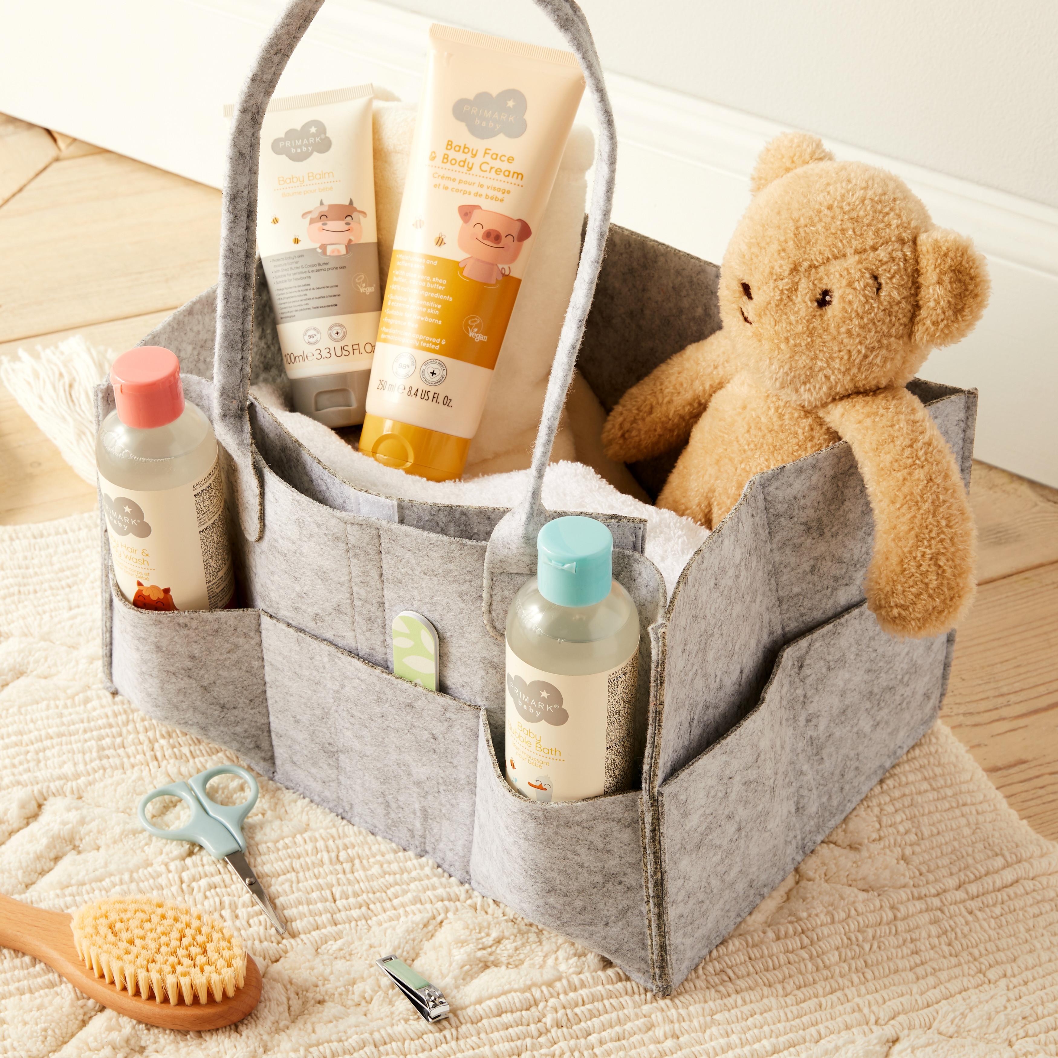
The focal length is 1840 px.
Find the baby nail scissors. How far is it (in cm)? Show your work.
Pixel: (216, 827)
Opposite edges: (182, 783), (286, 931)
Apparent size = sqrt((286 - 182)^2 + (931 - 783)^2) = 181 px
True size: about 8.4 cm
Depth = focal length * true size / apparent size = 1840 * 8.4 / 181 = 85.4 cm
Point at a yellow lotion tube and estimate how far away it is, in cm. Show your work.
Pixel: (465, 241)
Opposite edges: (407, 470), (512, 41)
Apparent size = sqrt((512 - 407)^2 + (470 - 41)^2) = 442 px
True size: about 20.2 cm
Depth = focal length * true size / apparent size = 1840 * 20.2 / 442 = 84.1 cm
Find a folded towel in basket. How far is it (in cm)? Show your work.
Pixel: (509, 493)
Opposite edges: (258, 395), (702, 537)
Apparent size = sqrt((702 - 258)^2 + (537 - 395)^2) = 466 px
True size: about 20.3 cm
Depth = focal length * true size / apparent size = 1840 * 20.3 / 466 = 80.2 cm
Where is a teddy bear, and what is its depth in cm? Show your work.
Pixel: (827, 370)
Opposite edges: (789, 133), (891, 633)
Apparent size = sqrt((891 - 789)^2 + (633 - 133)^2) = 510 px
True size: about 21.2 cm
Depth = focal length * true size / apparent size = 1840 * 21.2 / 510 = 76.5 cm
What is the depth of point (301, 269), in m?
0.874
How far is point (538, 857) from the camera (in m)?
0.767
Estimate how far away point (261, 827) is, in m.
0.863
